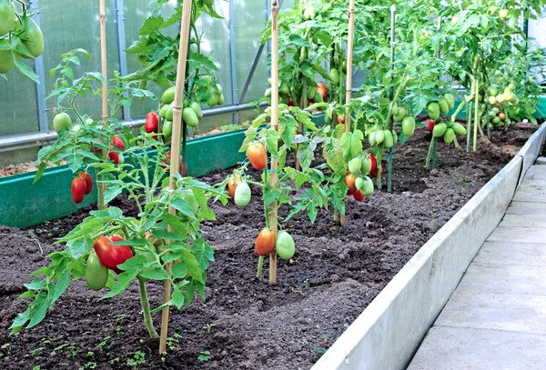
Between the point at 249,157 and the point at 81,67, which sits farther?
the point at 81,67

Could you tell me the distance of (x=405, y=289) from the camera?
2.52 meters

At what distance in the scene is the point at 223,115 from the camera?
7426 mm

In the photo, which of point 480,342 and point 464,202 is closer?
point 480,342

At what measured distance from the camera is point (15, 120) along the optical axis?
4.78 m

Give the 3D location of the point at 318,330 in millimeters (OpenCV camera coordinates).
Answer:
(163, 515, 2305)

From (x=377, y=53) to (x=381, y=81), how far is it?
0.40m

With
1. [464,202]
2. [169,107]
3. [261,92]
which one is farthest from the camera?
[261,92]

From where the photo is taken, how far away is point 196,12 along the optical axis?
2.92 meters

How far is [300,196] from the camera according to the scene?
9.10ft

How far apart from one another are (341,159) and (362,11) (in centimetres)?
180

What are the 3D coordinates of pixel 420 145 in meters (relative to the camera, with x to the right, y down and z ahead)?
(1.58, -0.43, 6.98)

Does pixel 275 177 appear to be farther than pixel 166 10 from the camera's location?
No

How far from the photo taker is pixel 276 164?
8.54 feet

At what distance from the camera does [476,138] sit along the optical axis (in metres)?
6.70

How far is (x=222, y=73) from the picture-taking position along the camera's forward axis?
7277mm

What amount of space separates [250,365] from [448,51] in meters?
4.08

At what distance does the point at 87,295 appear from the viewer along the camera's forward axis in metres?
2.56

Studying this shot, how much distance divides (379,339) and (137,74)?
1.69 m

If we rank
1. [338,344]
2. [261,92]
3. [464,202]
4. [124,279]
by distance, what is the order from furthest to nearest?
[261,92] > [464,202] > [338,344] > [124,279]

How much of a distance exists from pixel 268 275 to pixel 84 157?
111cm

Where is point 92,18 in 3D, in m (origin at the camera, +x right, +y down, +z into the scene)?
(-1.51, -1.39, 5.44)

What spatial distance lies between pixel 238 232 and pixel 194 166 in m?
1.58
